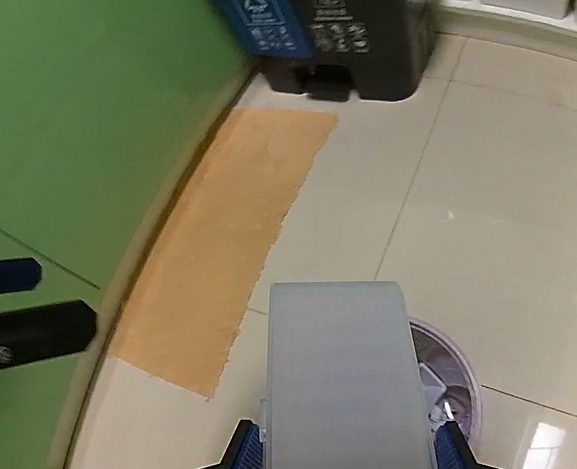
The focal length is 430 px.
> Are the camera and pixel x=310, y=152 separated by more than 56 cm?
yes
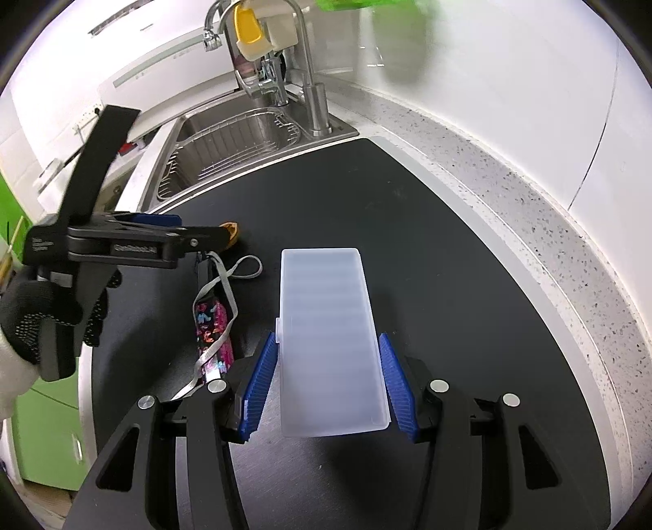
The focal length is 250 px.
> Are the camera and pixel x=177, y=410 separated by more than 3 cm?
yes
